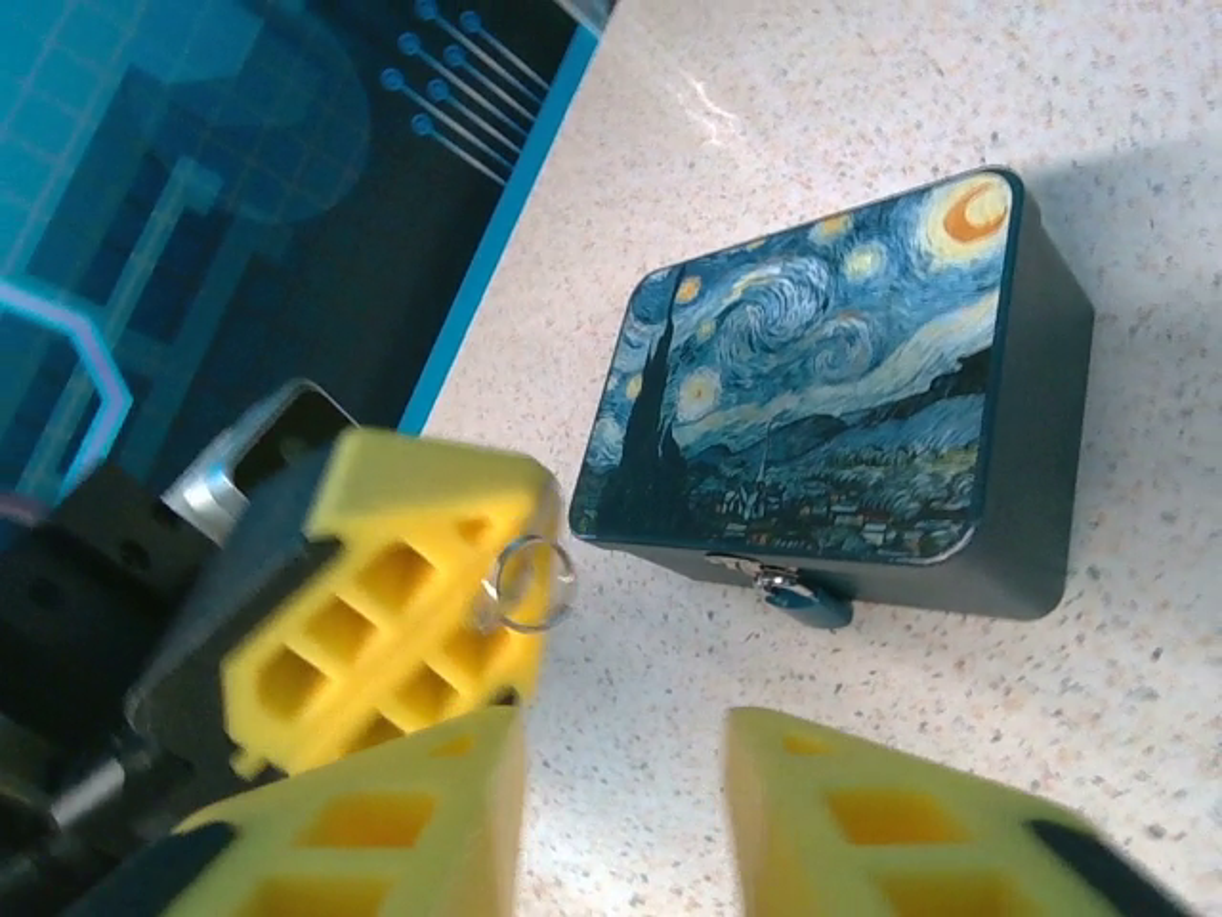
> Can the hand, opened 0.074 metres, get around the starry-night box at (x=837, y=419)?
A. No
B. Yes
A. No
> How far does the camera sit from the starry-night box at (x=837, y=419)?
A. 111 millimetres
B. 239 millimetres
B. 239 millimetres
